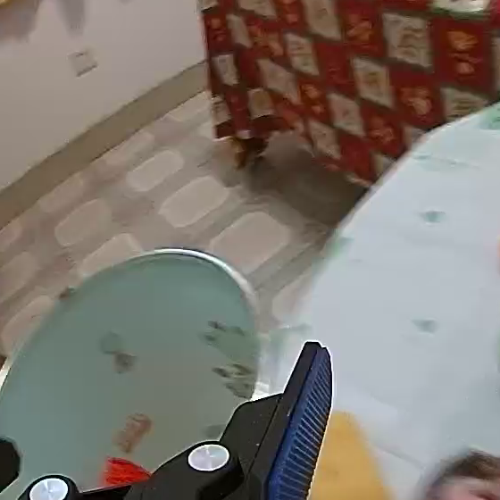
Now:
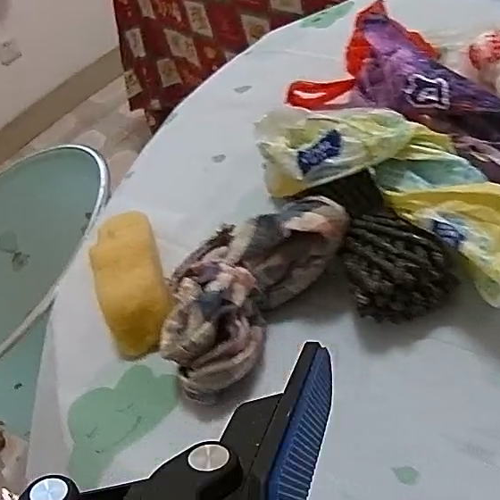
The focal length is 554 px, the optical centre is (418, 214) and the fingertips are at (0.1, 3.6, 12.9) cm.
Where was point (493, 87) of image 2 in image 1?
out of view
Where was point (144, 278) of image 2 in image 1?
out of view
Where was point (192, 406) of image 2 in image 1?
out of view
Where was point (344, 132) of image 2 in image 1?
out of view
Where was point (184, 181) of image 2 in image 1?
[388, 358]
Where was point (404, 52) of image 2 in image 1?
out of view
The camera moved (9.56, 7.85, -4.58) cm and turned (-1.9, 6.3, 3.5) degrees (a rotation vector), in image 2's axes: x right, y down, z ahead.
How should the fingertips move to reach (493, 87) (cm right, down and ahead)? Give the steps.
Match in image 1: out of view, so can't triangulate
Depth ≈ 29.7 cm
Right of the camera ≈ 4.1 cm
Down from the camera ≈ -7.0 cm
Offset = (right, down, depth) − fingertips = (4.1, -7.0, 29.7) − (0.1, 3.6, 12.9) = (4.0, -10.6, 16.8) cm
Between the fingers? no
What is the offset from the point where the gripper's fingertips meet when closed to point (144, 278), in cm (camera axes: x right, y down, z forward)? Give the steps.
Match in image 1: out of view, so can't triangulate
Depth ≈ 20.9 cm
Right of the camera ≈ -11.4 cm
Down from the camera ≈ 2.6 cm
Offset = (right, down, depth) − fingertips = (-11.4, 2.6, 20.9) − (0.1, 3.6, 12.9) = (-11.5, -1.0, 8.0) cm
Between the fingers? no
